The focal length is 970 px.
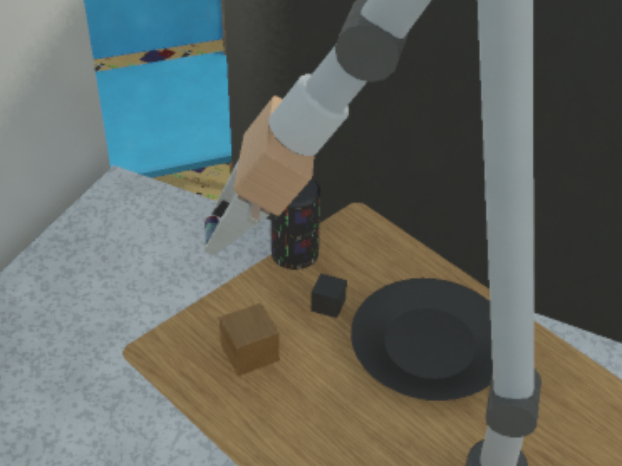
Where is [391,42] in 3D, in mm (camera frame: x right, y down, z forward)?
(64, -150, 761)

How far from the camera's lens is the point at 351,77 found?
0.798 metres

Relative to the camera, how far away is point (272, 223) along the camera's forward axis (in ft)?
4.253

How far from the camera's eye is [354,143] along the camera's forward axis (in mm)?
1724

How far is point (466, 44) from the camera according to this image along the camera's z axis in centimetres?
149.0

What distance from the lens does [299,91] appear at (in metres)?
0.819

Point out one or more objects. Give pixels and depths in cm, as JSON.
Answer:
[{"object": "can", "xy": [297, 230], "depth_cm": 127.8}, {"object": "plate", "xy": [426, 339], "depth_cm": 123.8}, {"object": "block", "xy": [329, 295], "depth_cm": 124.8}, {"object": "cube", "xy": [250, 339], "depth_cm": 116.8}]

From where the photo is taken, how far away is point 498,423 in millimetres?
978

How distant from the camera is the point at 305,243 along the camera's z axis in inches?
51.15

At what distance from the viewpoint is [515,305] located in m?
0.874

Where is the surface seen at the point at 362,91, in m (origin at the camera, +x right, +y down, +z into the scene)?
(0.090, -0.241, 1.642)
